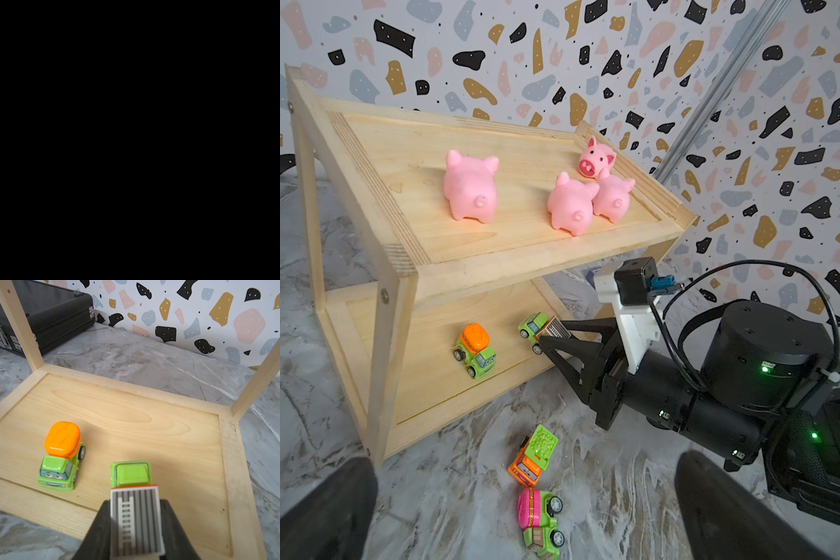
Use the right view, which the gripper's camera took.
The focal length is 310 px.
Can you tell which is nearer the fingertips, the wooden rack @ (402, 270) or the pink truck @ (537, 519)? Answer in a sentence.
The wooden rack, it's closer.
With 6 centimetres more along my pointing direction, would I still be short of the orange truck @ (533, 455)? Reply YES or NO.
YES
